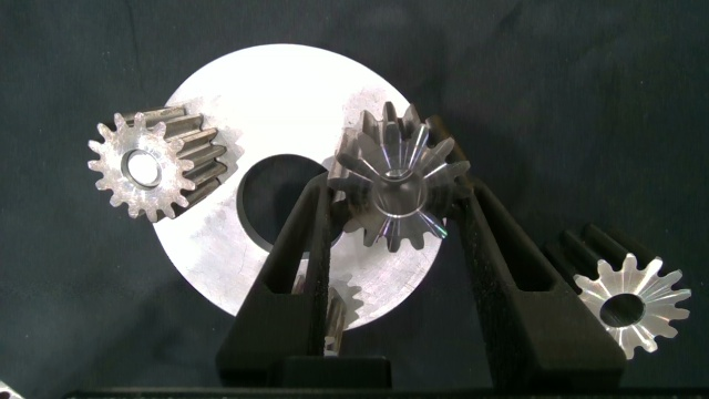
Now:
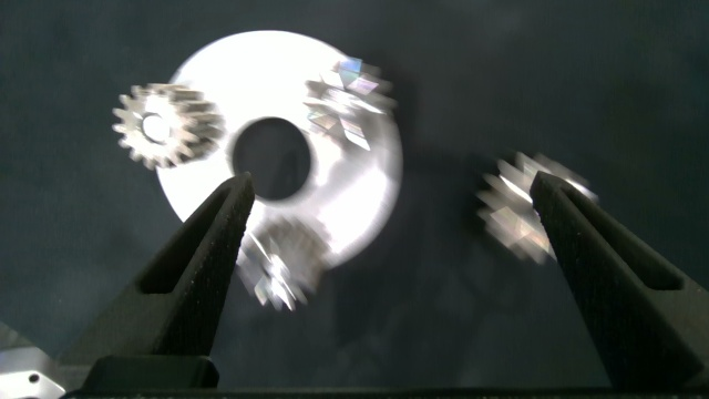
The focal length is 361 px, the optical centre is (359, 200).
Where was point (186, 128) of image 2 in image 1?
[180, 172]
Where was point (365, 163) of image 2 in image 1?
hidden
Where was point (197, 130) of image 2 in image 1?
[196, 171]
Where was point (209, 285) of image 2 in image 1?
on the gripper
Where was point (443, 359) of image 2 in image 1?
out of view
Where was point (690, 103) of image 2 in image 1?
out of view
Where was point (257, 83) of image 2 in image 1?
[277, 112]
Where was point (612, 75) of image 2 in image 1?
out of view
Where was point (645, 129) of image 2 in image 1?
out of view
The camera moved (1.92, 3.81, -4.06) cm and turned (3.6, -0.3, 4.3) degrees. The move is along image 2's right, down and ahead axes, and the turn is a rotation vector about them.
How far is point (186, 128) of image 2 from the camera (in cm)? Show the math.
In image 1: (180, 172)
Lens distortion: small
Without the rotation = (180, 172) rotated by (-3.6, 0.3, -4.3) degrees = (182, 208)
Parallax in y = 208 − 128 = 80 px
Pixels from centre = 208 − 200 = 8 px
Depth = (focal length × move down − pixels from centre × move ahead) ÷ parallax = (361 × 3.81 − 8 × (-4.06)) ÷ 80 = (1375.41 − (-32.48)) ÷ 80 = 1407.89 ÷ 80 = 17.6 cm
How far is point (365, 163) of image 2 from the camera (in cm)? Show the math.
In image 1: hidden, so can't triangulate
Estimated depth ≈ 20.3 cm
